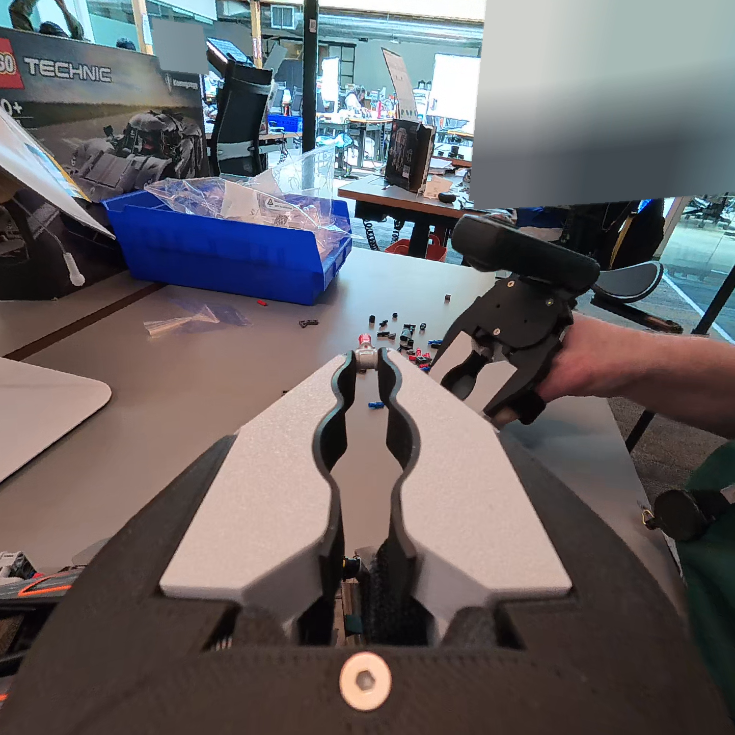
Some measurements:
- please estimate depth for pixel (156,601)
Use centimetres. A rough figure will do. Spell it out.
- Six centimetres.
- For this image, determine the depth of pixel (248,134). Use centimetres. A rough figure will do. Spell it out.
- Two hundred forty-eight centimetres.
- distance camera pixel (51,177)
Use centimetres. A rough figure will do. Spell it out.
- Thirty-seven centimetres.
- Distance, pixel (498,584) to pixel (51,177) (centimetres)? A rough figure will do. Spell it out.
- Forty-seven centimetres.
- Pixel (156,601) is how far from pixel (734,341) (centimetres)? A rough figure will do. Spell it out.
- Three hundred fifty-eight centimetres.
- Tell me the distance from the camera to pixel (442,373). Use centimetres. A rough figure will do. Spell it out.
- Thirty-five centimetres.
- whats closer to the camera pixel (734,341) or pixel (110,104)
- Pixel (110,104).
